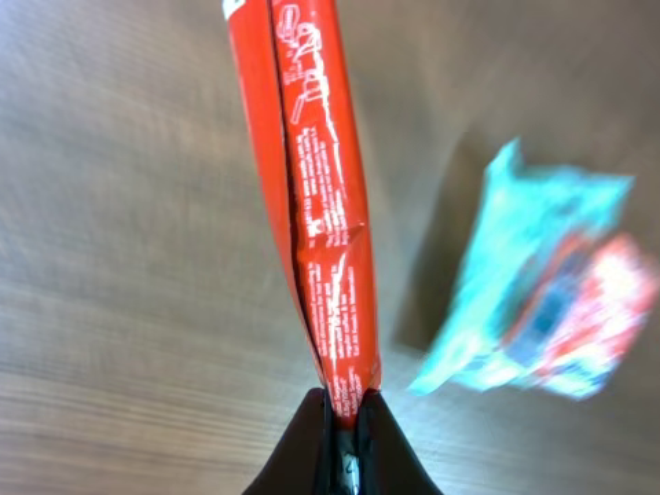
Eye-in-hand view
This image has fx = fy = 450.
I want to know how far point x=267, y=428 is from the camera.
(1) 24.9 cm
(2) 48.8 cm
(1) 24.9 cm
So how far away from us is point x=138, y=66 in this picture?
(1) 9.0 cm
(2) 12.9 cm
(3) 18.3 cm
(3) 18.3 cm
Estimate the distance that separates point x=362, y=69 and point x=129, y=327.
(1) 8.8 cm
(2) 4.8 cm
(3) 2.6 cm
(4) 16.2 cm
(4) 16.2 cm
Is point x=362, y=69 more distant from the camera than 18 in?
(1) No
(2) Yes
(1) No
